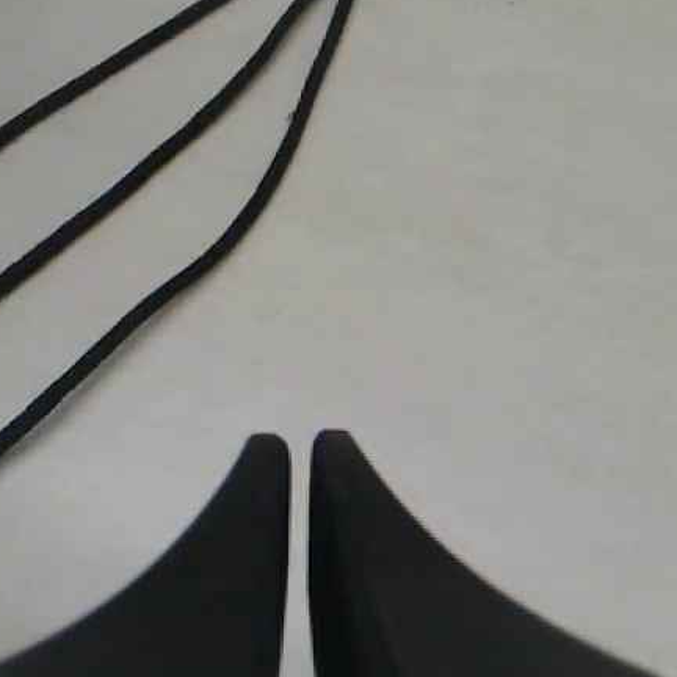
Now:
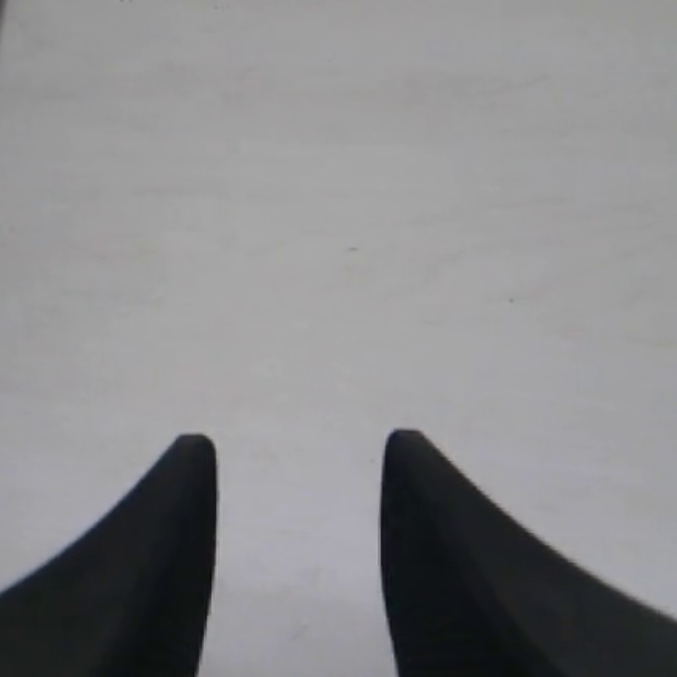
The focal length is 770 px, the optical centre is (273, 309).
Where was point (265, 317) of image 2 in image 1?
[589, 329]
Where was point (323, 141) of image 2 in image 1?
[668, 177]
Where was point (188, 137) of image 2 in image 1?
[527, 143]
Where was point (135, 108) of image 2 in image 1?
[476, 107]
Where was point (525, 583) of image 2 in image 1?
on the gripper
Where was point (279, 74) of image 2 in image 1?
[628, 105]
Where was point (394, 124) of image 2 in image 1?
out of view
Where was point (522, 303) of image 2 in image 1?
out of view
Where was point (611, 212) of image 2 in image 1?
out of view
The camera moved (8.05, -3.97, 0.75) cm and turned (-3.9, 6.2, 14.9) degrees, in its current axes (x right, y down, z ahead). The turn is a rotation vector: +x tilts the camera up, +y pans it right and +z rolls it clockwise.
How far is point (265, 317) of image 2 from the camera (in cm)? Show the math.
In image 1: (589, 329)
Lens distortion: small
With the camera's turn undone = (589, 329) rotated by (3.9, -6.2, -14.9) degrees = (485, 209)
Parallax in x = 485 - 265 = 220 px
Pixels from centre = 485 - 273 = 212 px
Depth = (focal length × move right - pixels from centre × move ahead) / parallax = (770 × 8.05 - 212 × 0.75) / 220 = (6198.5 - 159) / 220 = 6039.5 / 220 = 27.5 cm
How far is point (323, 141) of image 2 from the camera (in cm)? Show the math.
In image 1: (668, 177)
Lens distortion: small
With the camera's turn undone = (668, 177) rotated by (3.9, -6.2, -14.9) degrees = (523, 46)
Parallax in x = 523 - 323 = 200 px
Pixels from centre = 523 - 273 = 250 px
Depth = (focal length × move right - pixels from centre × move ahead) / parallax = (770 × 8.05 - 250 × 0.75) / 200 = (6198.5 - 187.5) / 200 = 6011 / 200 = 30.1 cm
